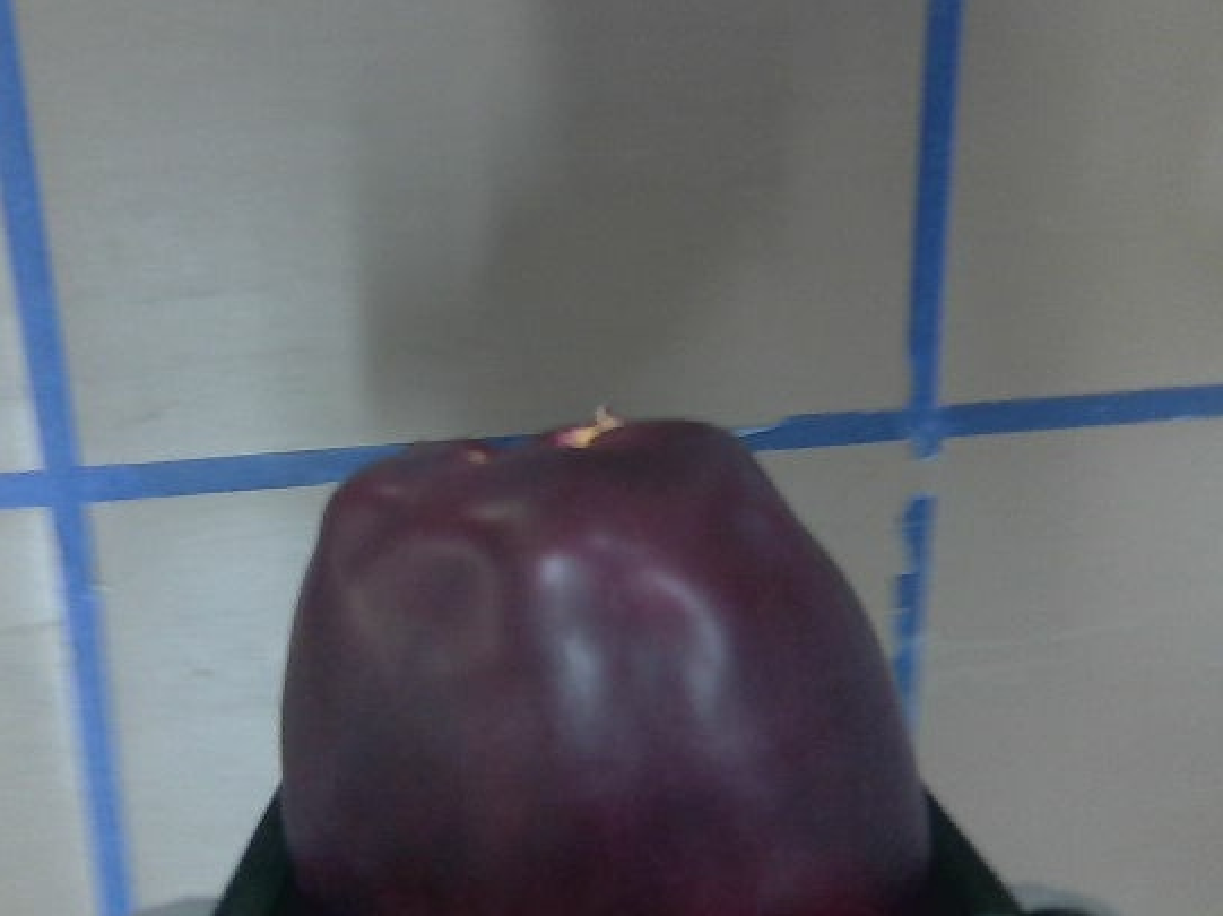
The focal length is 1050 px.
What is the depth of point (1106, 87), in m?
0.287
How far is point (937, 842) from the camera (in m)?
0.127
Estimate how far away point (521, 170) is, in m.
0.277
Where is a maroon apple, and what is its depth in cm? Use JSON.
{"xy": [597, 733], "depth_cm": 12.4}
